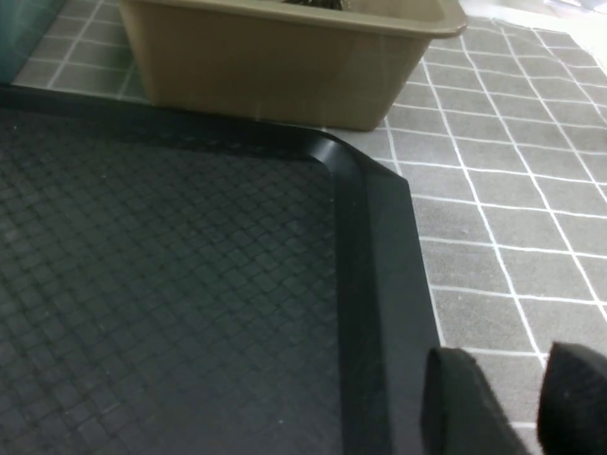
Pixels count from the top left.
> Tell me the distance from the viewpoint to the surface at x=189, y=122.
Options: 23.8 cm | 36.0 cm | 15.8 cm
36.0 cm
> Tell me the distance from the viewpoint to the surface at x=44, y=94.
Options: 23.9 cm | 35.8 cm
35.8 cm
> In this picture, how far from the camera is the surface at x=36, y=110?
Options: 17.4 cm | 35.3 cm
35.3 cm
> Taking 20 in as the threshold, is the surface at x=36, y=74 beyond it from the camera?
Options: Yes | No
No
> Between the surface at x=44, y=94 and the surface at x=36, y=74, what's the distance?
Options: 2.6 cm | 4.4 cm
4.4 cm
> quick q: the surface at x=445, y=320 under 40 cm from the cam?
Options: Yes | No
Yes
